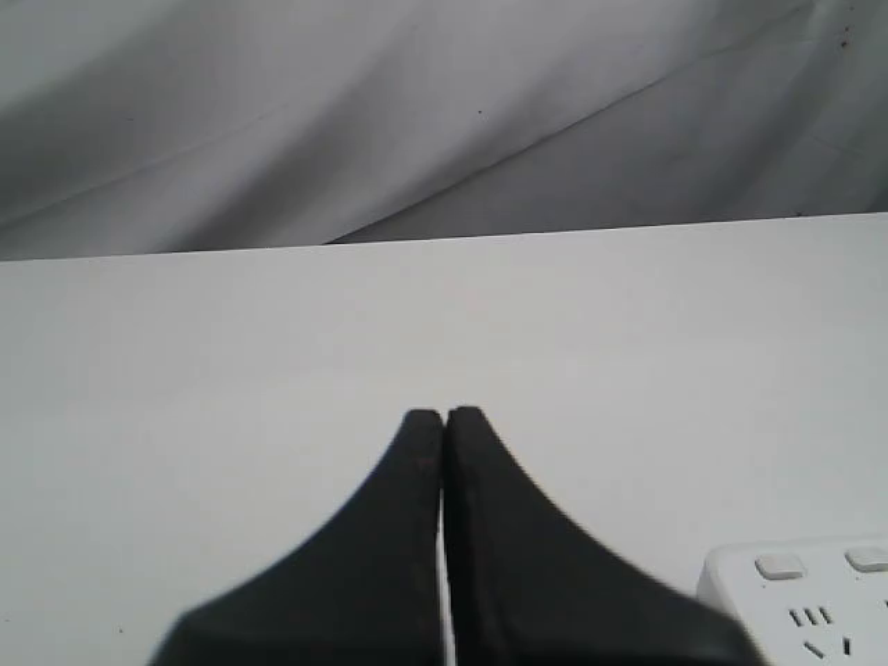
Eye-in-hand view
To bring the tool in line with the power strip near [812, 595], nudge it right.
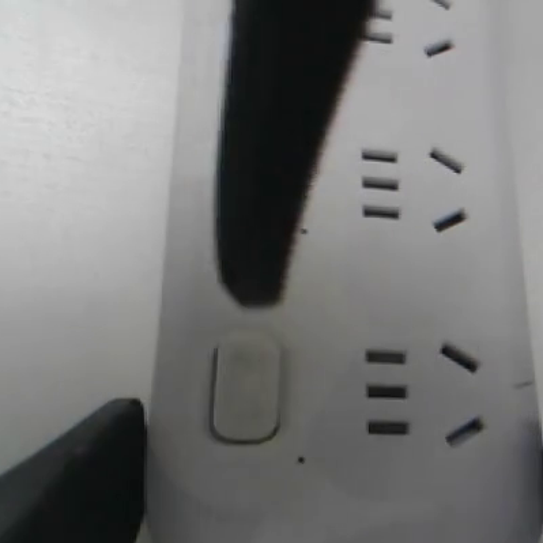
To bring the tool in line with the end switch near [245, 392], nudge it left.
